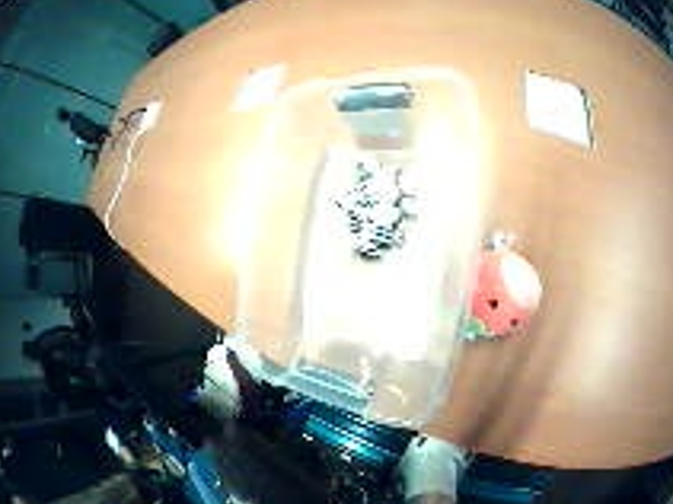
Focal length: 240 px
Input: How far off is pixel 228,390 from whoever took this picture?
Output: About 103.3cm.
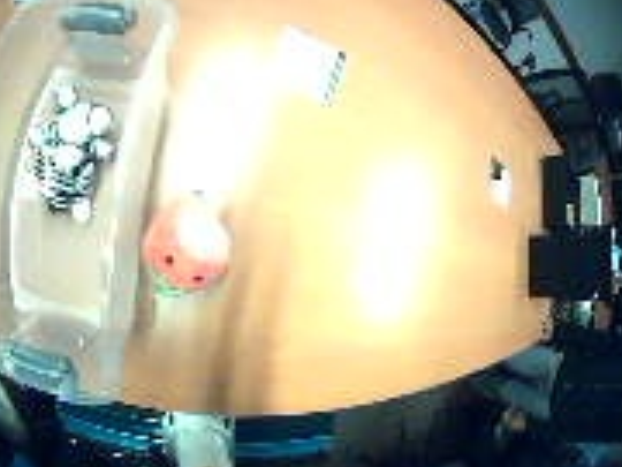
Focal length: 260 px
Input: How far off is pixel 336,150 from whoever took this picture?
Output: About 51.2cm.
